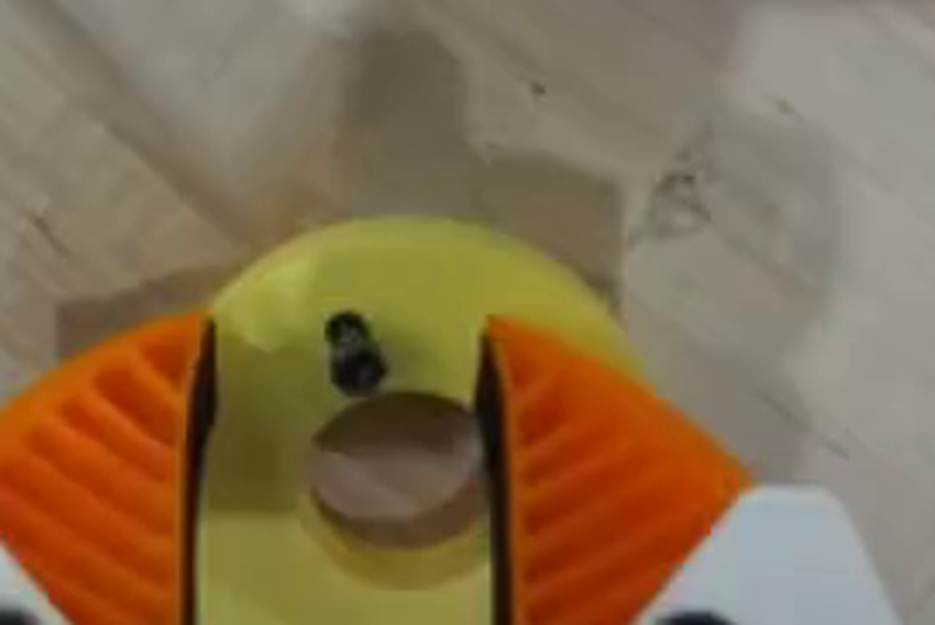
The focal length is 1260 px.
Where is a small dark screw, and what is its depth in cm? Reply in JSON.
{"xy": [353, 353], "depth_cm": 20.7}
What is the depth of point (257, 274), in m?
0.209
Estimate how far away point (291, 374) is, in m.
0.214
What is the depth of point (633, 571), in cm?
15.5
